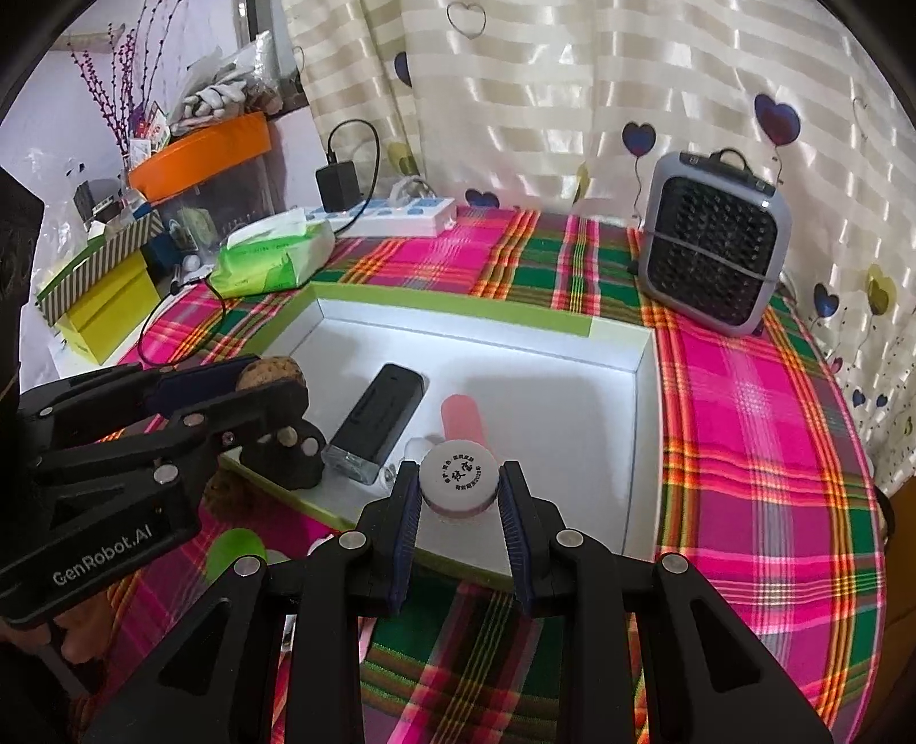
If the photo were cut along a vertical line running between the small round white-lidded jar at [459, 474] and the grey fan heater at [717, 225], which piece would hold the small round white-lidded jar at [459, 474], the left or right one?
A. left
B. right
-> A
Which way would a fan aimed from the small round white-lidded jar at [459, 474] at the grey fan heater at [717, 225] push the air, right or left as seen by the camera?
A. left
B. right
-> B
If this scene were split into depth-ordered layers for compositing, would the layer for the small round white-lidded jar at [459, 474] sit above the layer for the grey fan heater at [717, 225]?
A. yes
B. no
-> A
